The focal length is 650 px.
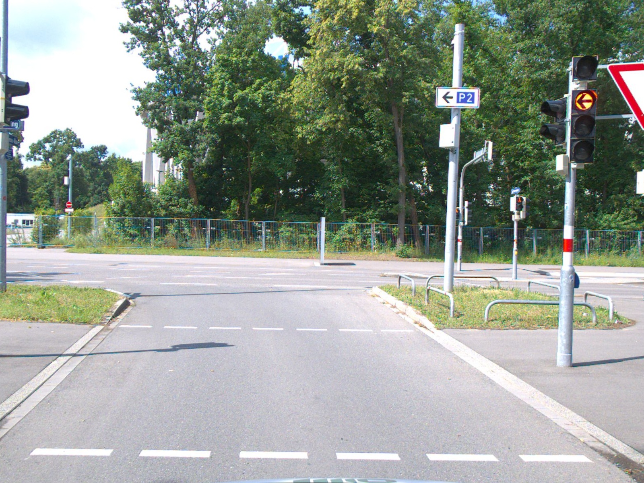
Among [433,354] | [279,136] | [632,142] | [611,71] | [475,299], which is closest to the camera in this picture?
[611,71]

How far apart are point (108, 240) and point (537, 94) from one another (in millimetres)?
29722

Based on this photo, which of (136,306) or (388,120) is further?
(388,120)

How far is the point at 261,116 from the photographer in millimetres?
40751

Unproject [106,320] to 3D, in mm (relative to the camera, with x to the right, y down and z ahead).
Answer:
(-3529, 1224, 10564)

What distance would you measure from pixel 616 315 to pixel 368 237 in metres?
31.5

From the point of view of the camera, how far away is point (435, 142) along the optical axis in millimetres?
43809

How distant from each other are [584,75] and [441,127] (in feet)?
123

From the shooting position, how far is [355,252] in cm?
4145

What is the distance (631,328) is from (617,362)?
3218 mm

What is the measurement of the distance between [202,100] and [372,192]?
12581 millimetres

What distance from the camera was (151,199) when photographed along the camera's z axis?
141 feet

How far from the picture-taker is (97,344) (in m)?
8.60

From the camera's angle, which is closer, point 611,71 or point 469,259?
point 611,71

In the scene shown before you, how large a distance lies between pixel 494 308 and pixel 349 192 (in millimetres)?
35625

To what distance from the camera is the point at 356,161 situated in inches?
2076

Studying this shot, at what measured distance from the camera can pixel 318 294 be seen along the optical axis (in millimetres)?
15523

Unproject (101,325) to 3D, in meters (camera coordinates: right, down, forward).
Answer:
(-3.48, 1.25, 10.19)

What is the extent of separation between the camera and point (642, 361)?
26.5 feet

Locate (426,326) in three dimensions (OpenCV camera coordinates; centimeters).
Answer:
(173, 134, 1082)

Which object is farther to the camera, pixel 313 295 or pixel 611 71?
pixel 313 295

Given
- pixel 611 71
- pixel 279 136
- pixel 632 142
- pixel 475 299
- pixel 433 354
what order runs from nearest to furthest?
pixel 611 71
pixel 433 354
pixel 475 299
pixel 279 136
pixel 632 142

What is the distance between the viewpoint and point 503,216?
50.1 m
